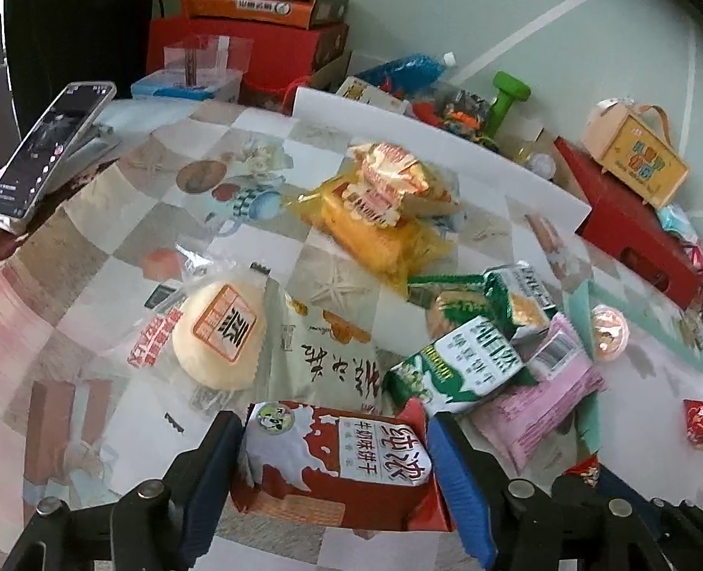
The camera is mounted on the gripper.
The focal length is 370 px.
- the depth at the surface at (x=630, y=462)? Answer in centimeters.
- 21.1 centimeters
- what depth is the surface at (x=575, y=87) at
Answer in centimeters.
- 54.3 centimeters
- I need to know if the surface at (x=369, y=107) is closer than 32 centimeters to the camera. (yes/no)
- no
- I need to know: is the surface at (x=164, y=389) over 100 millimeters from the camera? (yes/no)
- yes
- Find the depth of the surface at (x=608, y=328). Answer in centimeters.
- 26.3 centimeters
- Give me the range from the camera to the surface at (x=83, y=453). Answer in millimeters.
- 135 millimeters
